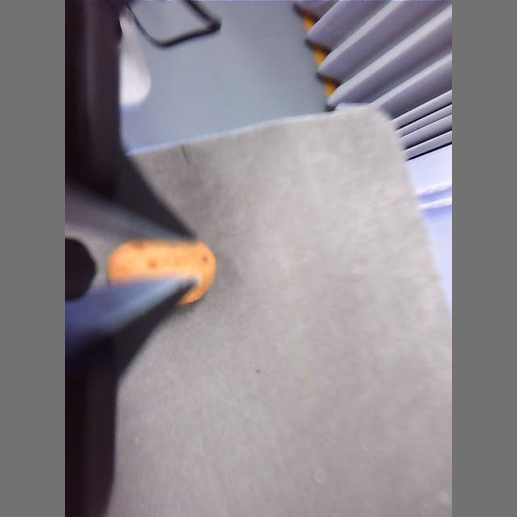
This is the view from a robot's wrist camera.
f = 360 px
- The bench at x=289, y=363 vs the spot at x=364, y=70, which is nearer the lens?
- The bench at x=289, y=363
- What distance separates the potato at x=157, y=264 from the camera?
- About 29.3 cm
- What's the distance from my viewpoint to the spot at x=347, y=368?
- About 44.8 cm
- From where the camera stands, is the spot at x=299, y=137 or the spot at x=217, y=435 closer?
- The spot at x=217, y=435
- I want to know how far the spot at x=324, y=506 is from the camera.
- About 41.1 cm
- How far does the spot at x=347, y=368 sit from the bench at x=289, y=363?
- About 8.7 cm
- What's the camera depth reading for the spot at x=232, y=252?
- About 38.5 cm
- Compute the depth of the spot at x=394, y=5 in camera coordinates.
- About 109.0 cm
